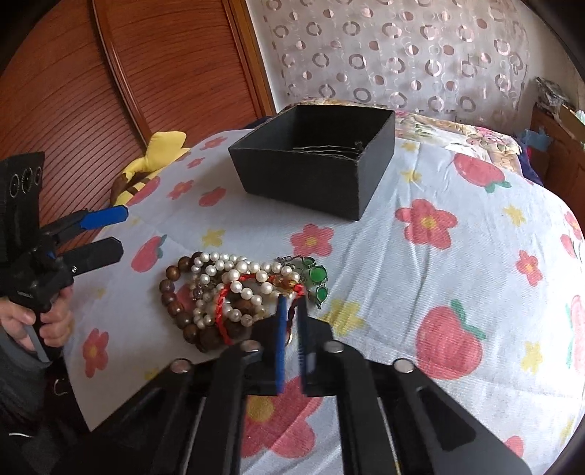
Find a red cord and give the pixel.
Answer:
(219, 310)

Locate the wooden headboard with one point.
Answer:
(164, 73)

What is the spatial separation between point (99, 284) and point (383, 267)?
306 mm

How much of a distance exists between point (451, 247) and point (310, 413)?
15.0 centimetres

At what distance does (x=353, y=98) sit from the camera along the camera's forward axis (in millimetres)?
1653

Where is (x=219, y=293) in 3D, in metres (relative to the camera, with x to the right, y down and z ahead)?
(-0.047, 0.031, 0.140)

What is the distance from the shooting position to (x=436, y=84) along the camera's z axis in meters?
1.162

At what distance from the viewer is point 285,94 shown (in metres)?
1.896

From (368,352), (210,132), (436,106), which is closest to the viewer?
(368,352)

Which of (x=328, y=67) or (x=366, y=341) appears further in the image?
(x=328, y=67)

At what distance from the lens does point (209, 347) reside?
126 mm

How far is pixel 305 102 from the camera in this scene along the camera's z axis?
3.716ft

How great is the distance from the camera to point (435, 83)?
115.6 cm

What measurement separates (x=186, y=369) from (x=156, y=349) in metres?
0.105

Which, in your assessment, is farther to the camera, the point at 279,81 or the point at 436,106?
the point at 279,81

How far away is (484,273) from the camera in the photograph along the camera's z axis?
120mm

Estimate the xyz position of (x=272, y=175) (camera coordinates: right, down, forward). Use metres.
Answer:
(-0.017, -0.063, 0.192)

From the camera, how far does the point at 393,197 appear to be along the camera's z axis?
18.8 centimetres

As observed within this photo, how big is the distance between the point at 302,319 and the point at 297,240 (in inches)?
3.48
